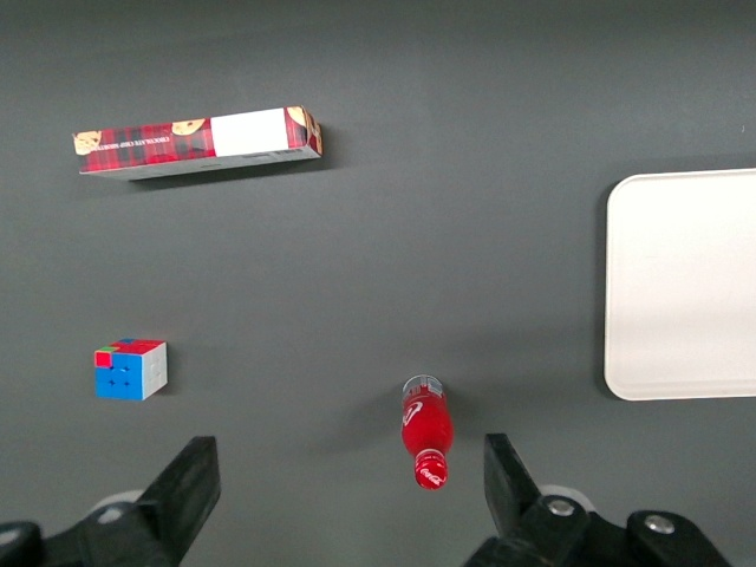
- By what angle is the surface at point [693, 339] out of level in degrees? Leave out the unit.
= 1
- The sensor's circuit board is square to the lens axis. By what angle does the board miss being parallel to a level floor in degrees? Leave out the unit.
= 7
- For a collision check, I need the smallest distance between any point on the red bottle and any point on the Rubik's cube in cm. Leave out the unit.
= 28.6
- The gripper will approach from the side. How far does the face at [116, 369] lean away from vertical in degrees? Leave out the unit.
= 90
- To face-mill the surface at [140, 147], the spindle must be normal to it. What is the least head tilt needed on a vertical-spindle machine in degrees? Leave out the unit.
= 2
